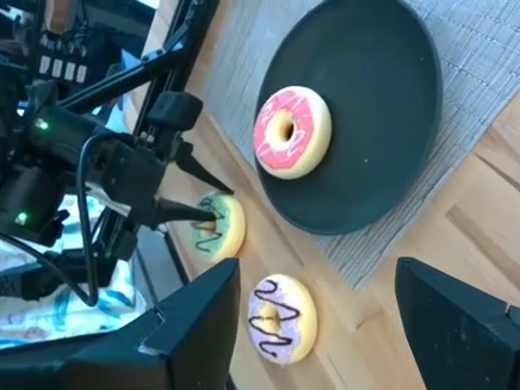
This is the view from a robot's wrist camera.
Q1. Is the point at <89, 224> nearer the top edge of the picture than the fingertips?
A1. Yes.

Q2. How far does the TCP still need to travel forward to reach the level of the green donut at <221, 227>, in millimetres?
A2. Estimated 307 millimetres.

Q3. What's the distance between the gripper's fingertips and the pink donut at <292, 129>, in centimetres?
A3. The pink donut at <292, 129> is 26.9 centimetres away.

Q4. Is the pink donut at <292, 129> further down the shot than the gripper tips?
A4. No.

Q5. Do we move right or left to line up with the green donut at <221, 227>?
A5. My answer: left.

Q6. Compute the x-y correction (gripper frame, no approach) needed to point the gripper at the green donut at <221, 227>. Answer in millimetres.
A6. Shift 88 millimetres left and 111 millimetres down.

